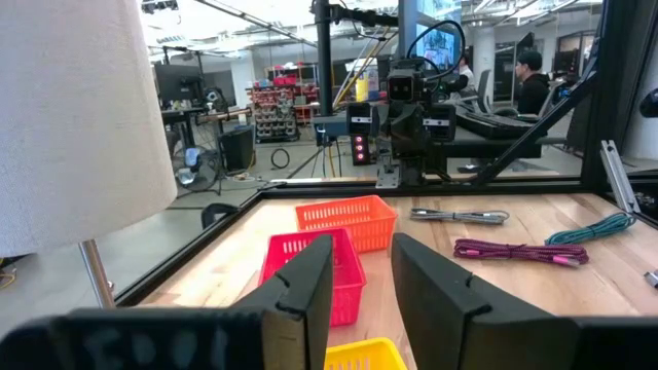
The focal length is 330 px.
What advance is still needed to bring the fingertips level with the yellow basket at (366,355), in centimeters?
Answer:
About 8.9 centimeters, forward only.
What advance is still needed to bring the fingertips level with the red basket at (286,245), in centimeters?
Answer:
About 27.5 centimeters, forward only.
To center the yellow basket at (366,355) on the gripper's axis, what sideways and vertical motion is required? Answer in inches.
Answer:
Move the gripper 0.6 inches right and 5.6 inches down.
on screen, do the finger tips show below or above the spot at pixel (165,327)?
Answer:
In the shot, the finger tips are above the spot at pixel (165,327).
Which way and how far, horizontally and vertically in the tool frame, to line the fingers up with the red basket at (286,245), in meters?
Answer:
The sideways and vertical offset from the gripper's axis to the red basket at (286,245) is 0.069 meters left and 0.157 meters down.
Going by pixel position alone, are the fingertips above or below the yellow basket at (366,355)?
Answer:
In the 2D image, the fingertips are above the yellow basket at (366,355).
